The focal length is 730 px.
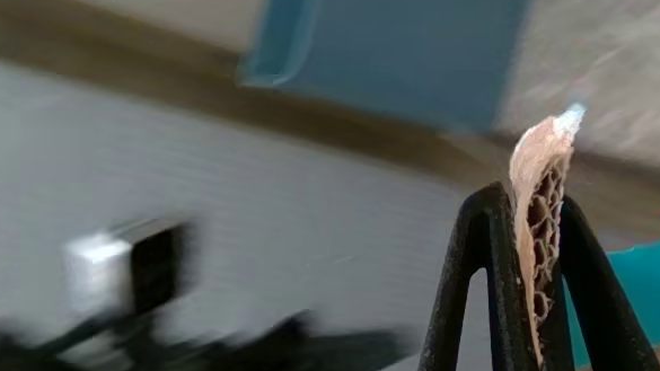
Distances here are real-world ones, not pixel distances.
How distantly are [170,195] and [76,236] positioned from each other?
9.0cm

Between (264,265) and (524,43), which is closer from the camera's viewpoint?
(524,43)

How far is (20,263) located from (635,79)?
54.5cm

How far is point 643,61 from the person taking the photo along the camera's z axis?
44.7 cm

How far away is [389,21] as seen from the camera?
1.764ft

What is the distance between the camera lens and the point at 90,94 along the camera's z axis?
689mm

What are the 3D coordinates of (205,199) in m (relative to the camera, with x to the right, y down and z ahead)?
(-0.118, 0.014, 0.745)

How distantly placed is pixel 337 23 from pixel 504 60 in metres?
0.150

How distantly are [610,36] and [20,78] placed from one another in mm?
483

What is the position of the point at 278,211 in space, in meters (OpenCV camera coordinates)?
(-0.051, 0.027, 0.771)

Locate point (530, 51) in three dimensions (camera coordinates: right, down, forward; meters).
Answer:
(0.154, -0.104, 0.554)

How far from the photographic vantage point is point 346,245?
0.807 metres

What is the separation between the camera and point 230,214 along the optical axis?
75.6 centimetres

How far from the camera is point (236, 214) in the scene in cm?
75.8

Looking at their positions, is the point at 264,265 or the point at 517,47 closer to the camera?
the point at 517,47

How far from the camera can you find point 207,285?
757 millimetres

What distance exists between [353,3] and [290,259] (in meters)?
0.338

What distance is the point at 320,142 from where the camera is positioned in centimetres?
76.8

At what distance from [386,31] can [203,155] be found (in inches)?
10.49

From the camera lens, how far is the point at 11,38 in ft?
2.043
